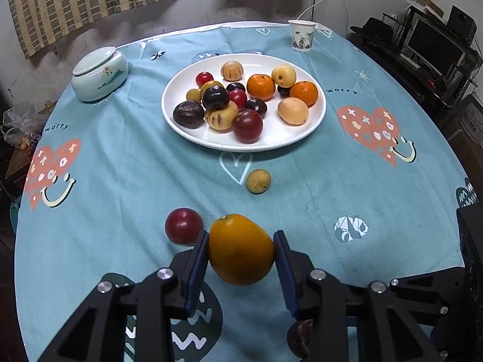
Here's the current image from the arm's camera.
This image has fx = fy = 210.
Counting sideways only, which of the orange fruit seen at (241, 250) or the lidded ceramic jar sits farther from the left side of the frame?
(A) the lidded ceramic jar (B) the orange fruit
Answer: (B) the orange fruit
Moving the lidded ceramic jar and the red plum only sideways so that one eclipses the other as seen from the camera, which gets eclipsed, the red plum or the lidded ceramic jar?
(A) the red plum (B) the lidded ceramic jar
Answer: (B) the lidded ceramic jar
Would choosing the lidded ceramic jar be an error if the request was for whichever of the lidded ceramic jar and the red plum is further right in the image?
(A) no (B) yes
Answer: (B) yes
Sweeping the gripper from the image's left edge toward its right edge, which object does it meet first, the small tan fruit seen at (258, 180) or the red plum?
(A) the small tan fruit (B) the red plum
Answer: (B) the red plum
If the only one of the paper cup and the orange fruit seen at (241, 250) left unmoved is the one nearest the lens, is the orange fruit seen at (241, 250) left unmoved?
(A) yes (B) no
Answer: (A) yes
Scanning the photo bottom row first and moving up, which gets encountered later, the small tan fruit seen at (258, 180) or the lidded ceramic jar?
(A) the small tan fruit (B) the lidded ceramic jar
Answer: (B) the lidded ceramic jar
